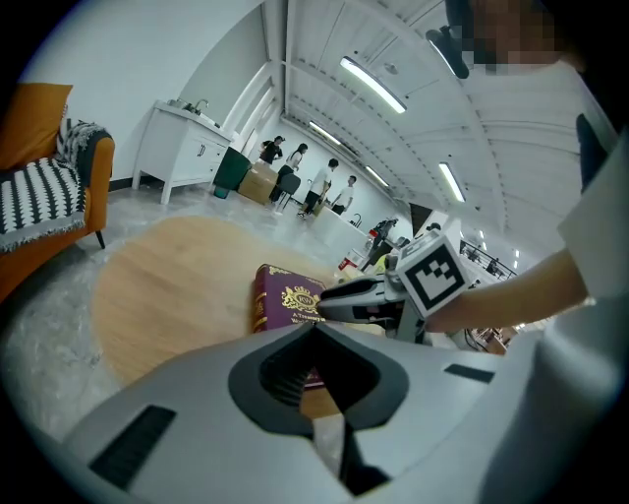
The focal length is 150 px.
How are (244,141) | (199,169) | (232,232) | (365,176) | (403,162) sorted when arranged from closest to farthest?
(232,232)
(199,169)
(244,141)
(403,162)
(365,176)

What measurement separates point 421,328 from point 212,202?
6.903 ft

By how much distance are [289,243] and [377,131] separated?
11.752ft

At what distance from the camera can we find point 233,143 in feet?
9.170

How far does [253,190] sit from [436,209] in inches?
212.34

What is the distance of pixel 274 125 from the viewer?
4.071m

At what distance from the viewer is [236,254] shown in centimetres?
34.1

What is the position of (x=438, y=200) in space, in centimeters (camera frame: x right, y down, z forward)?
(379.2, -151.5, 352.5)

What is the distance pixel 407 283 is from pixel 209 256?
0.348 meters

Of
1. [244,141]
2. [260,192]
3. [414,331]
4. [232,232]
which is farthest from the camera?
[244,141]

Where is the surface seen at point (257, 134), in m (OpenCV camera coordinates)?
(-1.611, -3.376, 3.491)

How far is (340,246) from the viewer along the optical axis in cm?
285.0

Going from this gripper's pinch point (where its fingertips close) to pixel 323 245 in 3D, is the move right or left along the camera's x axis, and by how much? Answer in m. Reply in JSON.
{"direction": "right", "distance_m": 0.198}

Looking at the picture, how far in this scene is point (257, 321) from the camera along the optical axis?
199 millimetres

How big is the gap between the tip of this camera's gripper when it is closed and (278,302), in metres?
0.141

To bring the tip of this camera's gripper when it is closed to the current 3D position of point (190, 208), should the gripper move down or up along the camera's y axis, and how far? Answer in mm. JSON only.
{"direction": "up", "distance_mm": 476}

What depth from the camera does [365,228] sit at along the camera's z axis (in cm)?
519.8

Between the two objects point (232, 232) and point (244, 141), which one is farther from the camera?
point (244, 141)

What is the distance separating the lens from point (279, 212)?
2974mm

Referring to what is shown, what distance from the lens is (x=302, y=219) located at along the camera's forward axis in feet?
11.960

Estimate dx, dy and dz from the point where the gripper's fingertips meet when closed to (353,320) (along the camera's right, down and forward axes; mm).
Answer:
(44, 37, 67)

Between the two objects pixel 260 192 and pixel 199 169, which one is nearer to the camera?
pixel 199 169

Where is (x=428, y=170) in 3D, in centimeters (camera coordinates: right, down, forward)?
(303.0, -208.2, 298.6)

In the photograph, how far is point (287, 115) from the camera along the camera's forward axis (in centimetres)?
398.5

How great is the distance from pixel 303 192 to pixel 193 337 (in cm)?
535.0

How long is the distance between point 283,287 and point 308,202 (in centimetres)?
381.4

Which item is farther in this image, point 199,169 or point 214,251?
point 199,169
